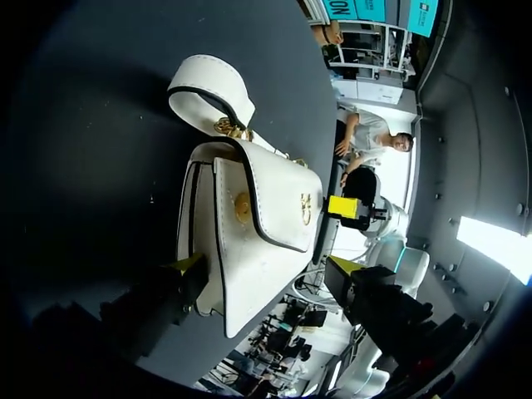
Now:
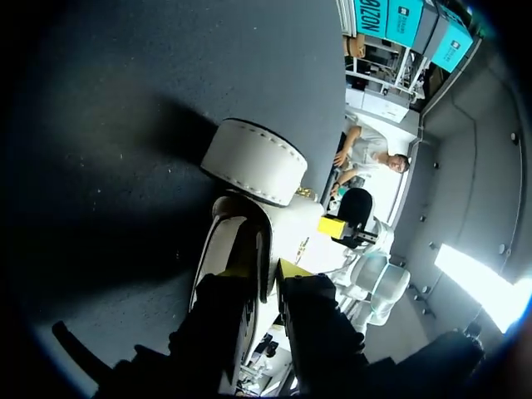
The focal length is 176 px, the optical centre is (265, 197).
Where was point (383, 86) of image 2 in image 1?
[373, 70]
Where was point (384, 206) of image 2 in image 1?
[398, 192]
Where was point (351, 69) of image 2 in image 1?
[338, 60]
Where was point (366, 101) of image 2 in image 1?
[361, 89]
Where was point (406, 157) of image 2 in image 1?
[409, 135]
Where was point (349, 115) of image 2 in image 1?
[346, 106]
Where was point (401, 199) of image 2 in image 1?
[413, 181]
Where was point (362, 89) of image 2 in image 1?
[354, 78]
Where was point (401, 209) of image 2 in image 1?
[415, 190]
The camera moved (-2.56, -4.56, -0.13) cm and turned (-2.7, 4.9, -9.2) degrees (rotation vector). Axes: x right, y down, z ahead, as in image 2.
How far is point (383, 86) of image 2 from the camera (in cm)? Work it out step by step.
Same point in image 1: (373, 70)
Lens distortion: too large to triangulate
Depth ≈ 250.8 cm
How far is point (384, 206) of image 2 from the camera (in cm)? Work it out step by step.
Same point in image 1: (398, 192)
Lens distortion: too large to triangulate
Depth ≈ 417.8 cm
